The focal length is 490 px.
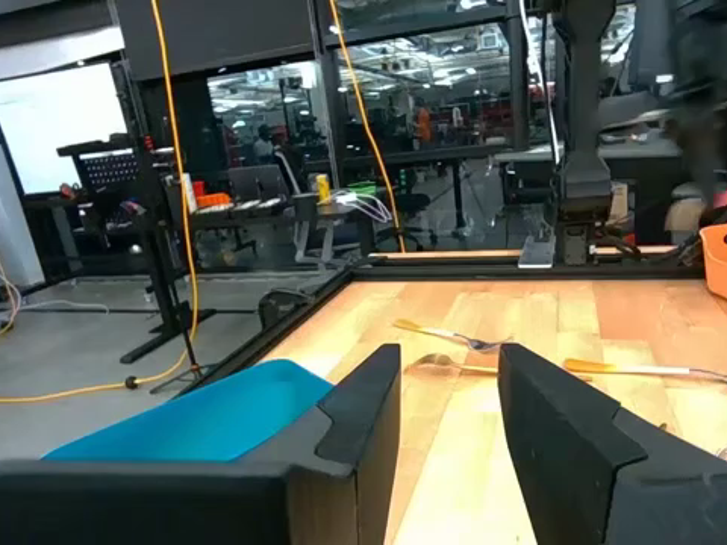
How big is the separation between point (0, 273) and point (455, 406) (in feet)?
14.705

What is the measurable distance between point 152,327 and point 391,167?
195.5 cm

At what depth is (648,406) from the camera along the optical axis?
15.37 inches

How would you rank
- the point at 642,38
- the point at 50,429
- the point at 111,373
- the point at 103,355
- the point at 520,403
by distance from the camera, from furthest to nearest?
the point at 103,355 → the point at 111,373 → the point at 50,429 → the point at 642,38 → the point at 520,403

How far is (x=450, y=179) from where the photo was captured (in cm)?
347.6

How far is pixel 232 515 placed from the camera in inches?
1.45

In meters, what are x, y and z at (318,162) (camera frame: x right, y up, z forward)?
(-0.318, 0.803, 3.636)

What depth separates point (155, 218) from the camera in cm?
235.3

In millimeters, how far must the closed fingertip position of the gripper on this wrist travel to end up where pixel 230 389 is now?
364

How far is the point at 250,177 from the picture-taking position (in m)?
2.512

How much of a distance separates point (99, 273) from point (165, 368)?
7.937 feet

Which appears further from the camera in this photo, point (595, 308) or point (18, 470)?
point (595, 308)

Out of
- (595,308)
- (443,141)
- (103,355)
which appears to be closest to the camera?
(595,308)

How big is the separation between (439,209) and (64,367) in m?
2.534

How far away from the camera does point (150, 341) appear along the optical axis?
9.851 ft

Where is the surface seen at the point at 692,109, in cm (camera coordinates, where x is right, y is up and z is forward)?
(27.1, 13.4, 38.0)

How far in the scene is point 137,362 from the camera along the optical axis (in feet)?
9.207

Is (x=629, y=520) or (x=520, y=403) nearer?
(x=629, y=520)

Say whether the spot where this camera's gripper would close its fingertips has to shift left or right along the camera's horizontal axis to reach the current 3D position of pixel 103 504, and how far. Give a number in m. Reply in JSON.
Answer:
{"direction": "left", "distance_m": 0.038}

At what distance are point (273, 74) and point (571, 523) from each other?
12.669 ft

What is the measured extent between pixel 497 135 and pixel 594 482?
3.590 meters

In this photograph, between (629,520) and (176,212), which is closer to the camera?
(629,520)

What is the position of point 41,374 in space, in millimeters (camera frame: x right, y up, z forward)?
(-1768, -565, 2827)

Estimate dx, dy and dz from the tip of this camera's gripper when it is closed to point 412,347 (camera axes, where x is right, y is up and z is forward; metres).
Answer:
(0.039, -0.067, 0.456)

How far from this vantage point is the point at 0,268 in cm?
392.2

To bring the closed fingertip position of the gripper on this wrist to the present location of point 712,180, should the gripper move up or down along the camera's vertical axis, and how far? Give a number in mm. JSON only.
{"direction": "up", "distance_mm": 99}

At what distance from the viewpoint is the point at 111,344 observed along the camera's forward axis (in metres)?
3.120
